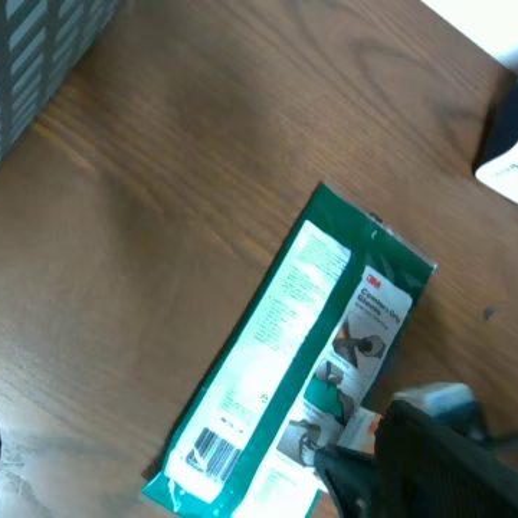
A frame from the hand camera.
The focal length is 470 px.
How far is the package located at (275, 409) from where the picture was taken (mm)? The camera is 377 mm from the package located at (275, 409).
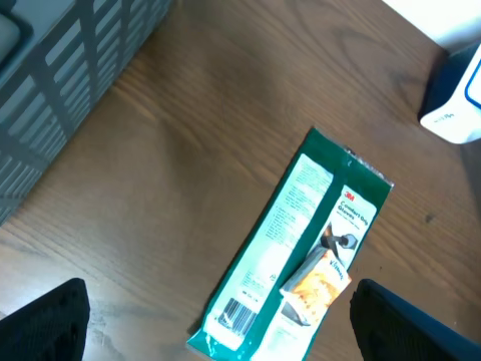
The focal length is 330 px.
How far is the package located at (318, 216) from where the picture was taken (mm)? The camera is 403 mm from the package located at (318, 216).
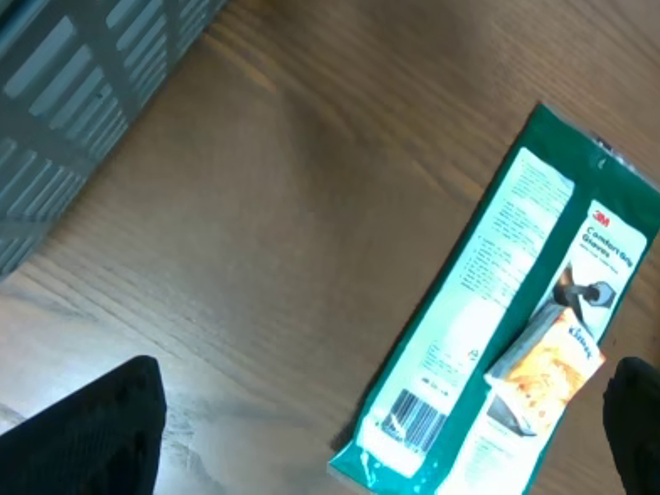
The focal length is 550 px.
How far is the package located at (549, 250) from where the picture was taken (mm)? The camera is 405 mm from the package located at (549, 250).
